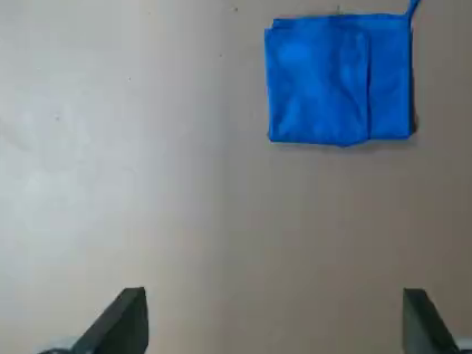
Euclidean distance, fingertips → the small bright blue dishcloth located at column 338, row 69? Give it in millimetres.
377 millimetres.
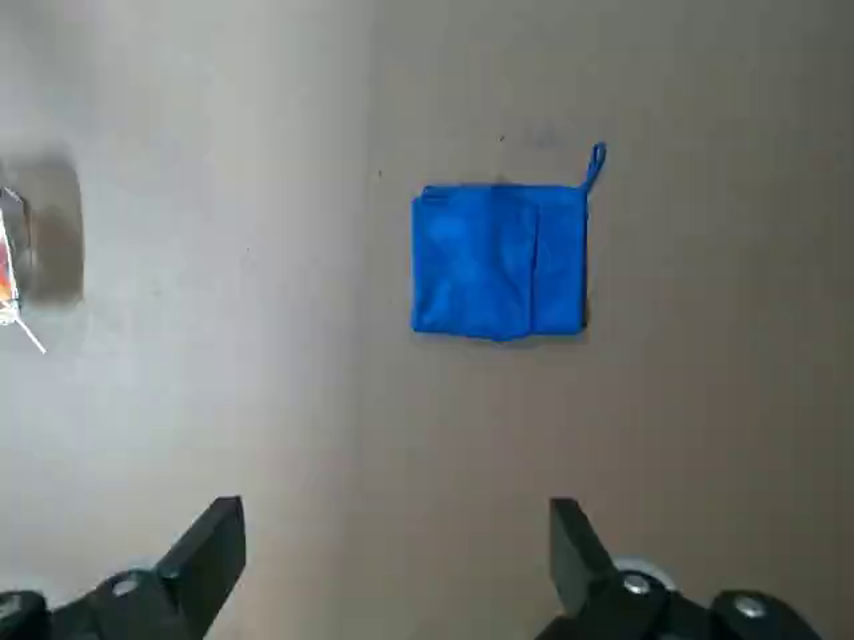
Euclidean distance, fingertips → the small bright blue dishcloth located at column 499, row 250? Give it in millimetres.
378 millimetres.
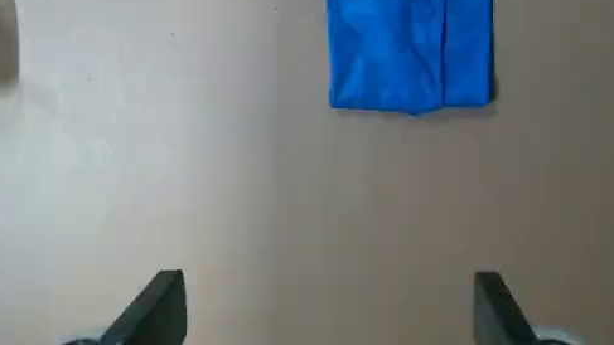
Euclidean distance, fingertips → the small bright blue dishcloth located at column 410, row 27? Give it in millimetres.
376 millimetres.
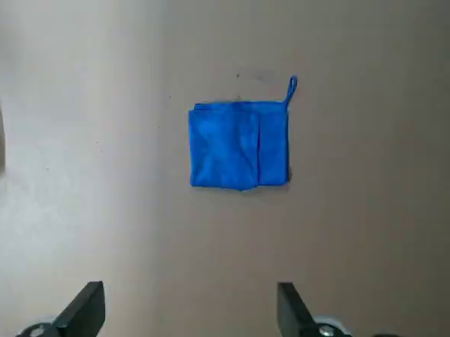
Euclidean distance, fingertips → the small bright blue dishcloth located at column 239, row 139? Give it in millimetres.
377 millimetres.
